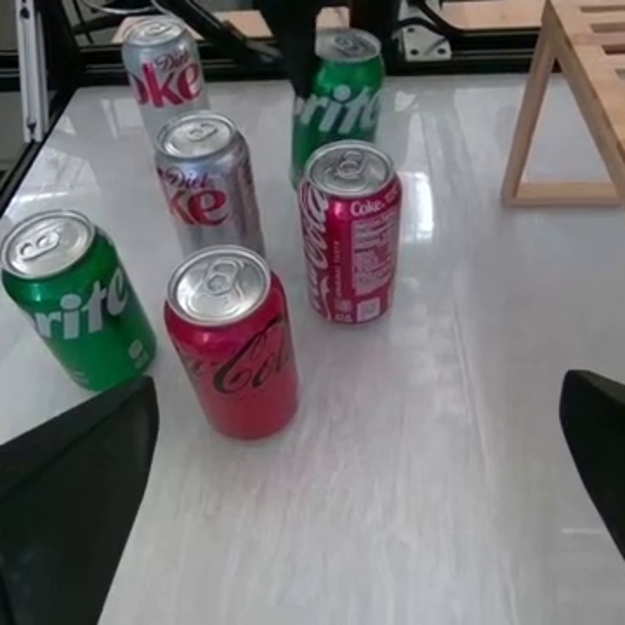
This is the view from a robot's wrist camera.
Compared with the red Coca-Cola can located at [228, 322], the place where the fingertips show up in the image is lower.
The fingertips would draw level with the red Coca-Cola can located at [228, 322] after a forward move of 0.16 meters.
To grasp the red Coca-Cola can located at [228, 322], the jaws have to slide left.
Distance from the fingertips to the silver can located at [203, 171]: 0.29 meters.
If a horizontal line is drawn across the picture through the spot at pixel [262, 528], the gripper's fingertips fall above it.
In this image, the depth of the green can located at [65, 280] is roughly 0.31 meters.
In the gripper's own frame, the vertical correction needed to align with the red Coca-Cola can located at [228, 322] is 0.05 meters down.
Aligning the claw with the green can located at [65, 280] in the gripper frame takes 0.15 meters left and 0.04 meters down.
